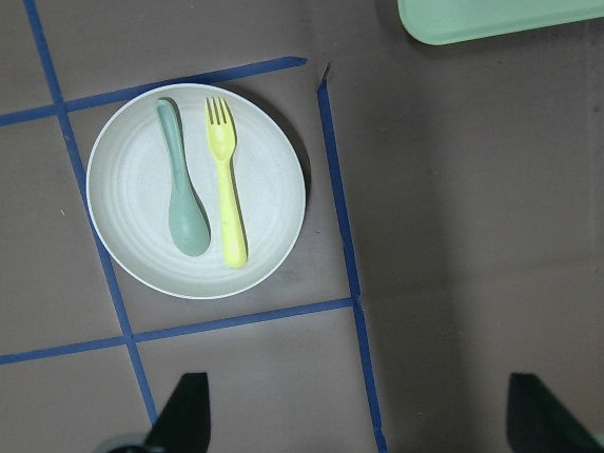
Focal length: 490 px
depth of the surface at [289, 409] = 541 millimeters
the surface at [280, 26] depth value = 439 millimeters
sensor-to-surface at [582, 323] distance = 503 millimeters
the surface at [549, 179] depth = 465 millimeters
